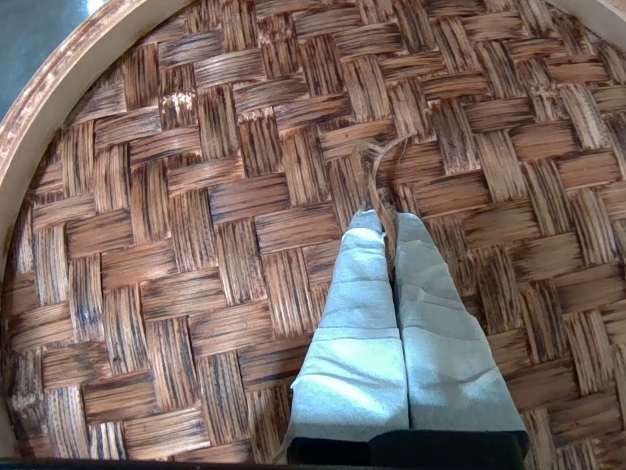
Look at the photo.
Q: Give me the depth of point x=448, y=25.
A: 156 mm
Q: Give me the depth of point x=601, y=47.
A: 150 mm
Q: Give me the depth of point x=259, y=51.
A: 157 mm
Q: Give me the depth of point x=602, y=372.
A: 130 mm
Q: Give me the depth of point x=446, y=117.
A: 147 mm
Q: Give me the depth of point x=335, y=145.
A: 147 mm
